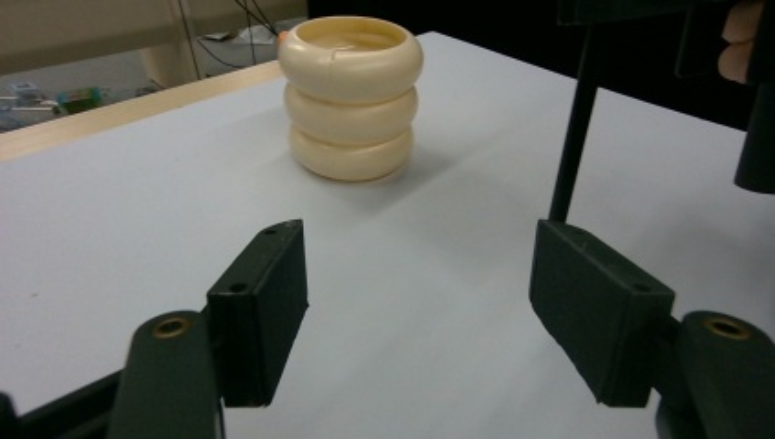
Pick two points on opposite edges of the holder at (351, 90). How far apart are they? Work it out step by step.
Real span ≈ 9.6 cm
Edge pixels: (286, 99), (417, 99)
Span in pixels = 417 - 286 = 131 px
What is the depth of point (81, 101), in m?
1.53
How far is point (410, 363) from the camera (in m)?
0.21
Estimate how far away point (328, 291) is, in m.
0.24
